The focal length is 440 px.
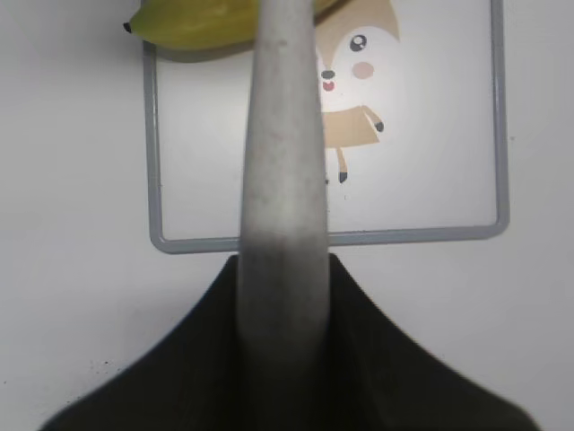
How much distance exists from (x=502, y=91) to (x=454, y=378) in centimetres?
24.8

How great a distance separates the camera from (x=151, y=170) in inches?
10.85

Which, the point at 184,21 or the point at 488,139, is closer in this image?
the point at 184,21

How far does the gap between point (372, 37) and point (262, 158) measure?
20.9 cm

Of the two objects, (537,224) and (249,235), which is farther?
(537,224)

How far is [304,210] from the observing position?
9.1 centimetres

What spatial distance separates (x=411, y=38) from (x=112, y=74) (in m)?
0.187

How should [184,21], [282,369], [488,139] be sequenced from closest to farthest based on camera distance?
[282,369] < [184,21] < [488,139]

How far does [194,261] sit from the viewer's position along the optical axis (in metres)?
0.279

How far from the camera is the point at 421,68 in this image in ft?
0.890

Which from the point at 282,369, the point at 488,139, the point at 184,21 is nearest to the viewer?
the point at 282,369

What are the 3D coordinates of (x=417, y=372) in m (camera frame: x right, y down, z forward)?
(0.019, 0.026, 0.067)

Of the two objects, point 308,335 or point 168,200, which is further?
point 168,200

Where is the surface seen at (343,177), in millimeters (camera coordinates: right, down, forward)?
(34, -13, 272)

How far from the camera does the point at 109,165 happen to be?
0.916ft

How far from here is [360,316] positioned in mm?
87

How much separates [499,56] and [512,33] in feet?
0.054

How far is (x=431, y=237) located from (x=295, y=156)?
0.202 m

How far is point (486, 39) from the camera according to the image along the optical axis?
0.270 meters

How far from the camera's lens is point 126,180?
279mm

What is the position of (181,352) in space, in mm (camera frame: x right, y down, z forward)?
(-18, 26, 75)

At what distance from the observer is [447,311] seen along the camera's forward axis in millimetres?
276

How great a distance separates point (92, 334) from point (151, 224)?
0.079 meters
